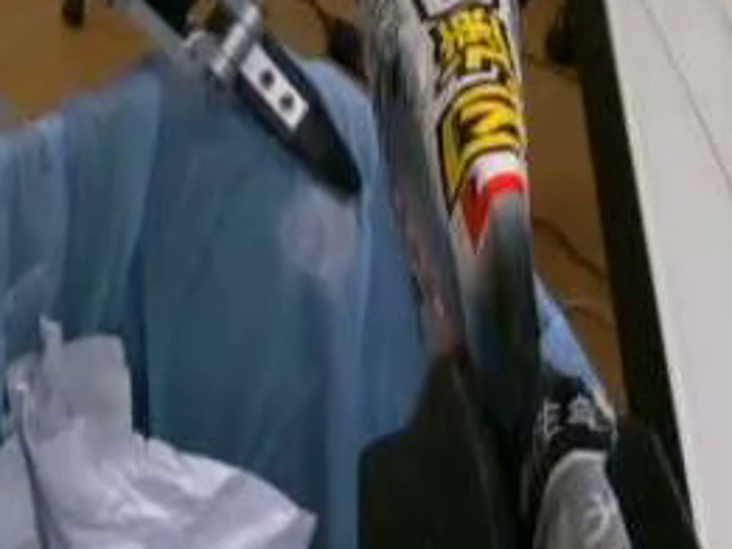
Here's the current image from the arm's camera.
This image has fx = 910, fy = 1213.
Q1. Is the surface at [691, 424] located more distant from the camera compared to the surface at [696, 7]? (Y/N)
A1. N

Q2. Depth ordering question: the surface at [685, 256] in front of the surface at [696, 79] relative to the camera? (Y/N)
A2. Y

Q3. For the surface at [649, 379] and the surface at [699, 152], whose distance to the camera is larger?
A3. The surface at [699, 152]

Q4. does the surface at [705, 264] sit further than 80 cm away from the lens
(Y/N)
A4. N

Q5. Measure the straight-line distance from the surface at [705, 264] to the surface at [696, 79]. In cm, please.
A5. 11.5 cm

